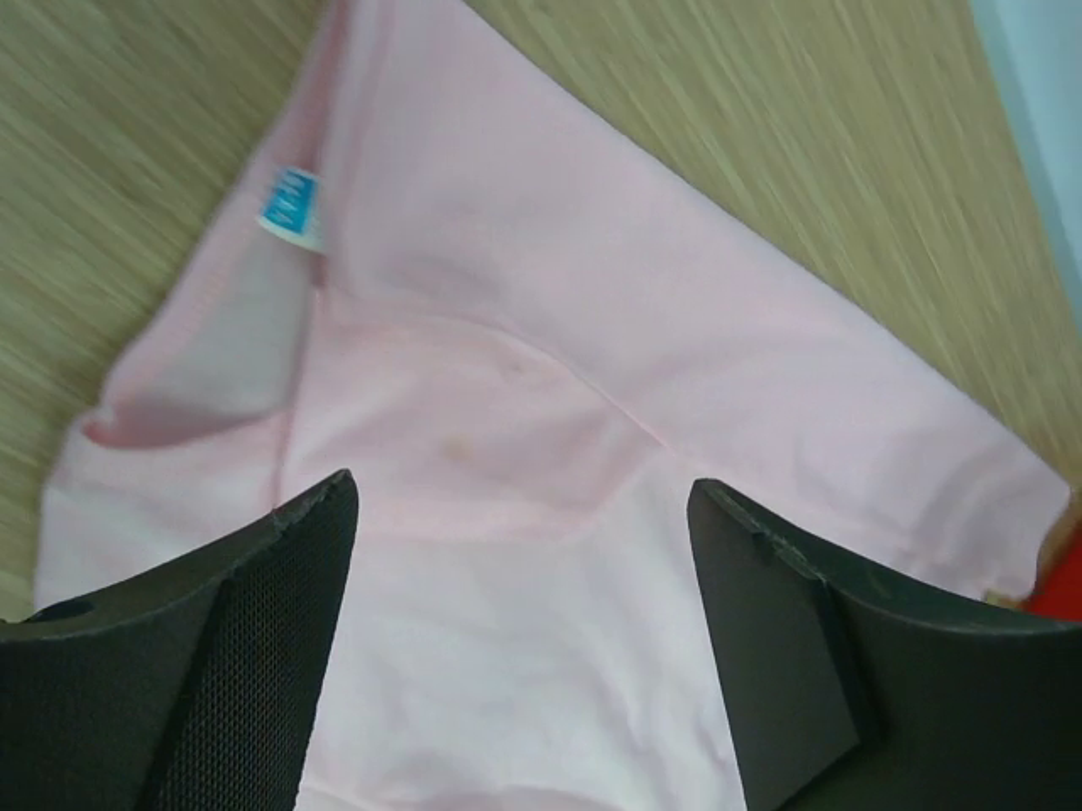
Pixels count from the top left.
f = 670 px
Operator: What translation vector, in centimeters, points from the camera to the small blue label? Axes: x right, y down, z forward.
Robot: (-8.8, -6.8, 22.7)
